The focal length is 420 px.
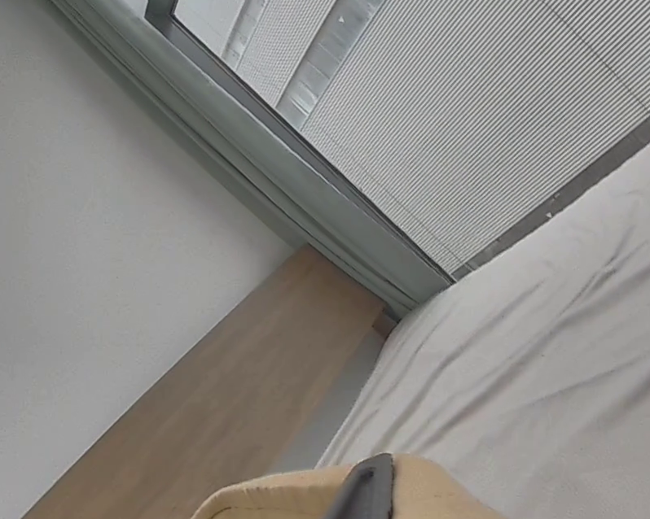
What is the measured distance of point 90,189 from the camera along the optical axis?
141.0 centimetres

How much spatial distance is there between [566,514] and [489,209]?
106.9cm

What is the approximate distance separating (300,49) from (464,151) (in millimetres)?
674

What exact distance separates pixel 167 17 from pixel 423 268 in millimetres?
1474

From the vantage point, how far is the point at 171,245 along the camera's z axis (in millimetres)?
1453

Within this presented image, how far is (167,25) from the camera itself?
1.582 metres

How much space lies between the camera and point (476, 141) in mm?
1200

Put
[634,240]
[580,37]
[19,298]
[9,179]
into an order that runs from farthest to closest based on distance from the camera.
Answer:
[9,179] > [19,298] > [580,37] > [634,240]

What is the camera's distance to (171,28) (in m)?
1.584

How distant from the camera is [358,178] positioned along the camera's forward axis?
4.992 ft

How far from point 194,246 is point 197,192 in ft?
0.836

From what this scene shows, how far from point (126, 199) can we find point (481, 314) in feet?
4.068

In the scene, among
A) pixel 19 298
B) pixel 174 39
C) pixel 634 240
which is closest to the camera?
pixel 634 240

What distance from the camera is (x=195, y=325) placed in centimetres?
133.8

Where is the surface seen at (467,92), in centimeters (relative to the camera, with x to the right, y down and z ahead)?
(41.0, -49.5, 114.2)

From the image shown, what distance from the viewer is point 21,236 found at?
3.959ft

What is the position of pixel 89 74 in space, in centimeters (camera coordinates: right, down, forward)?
(-105.9, -78.8, 166.9)

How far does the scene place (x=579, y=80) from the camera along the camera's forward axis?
944 mm

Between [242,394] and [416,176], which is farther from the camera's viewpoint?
[416,176]

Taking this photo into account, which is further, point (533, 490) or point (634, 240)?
point (634, 240)

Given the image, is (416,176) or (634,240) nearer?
(634,240)

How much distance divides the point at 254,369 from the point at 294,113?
3.018 ft

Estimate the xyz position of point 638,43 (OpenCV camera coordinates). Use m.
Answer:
(0.780, -0.553, 0.808)
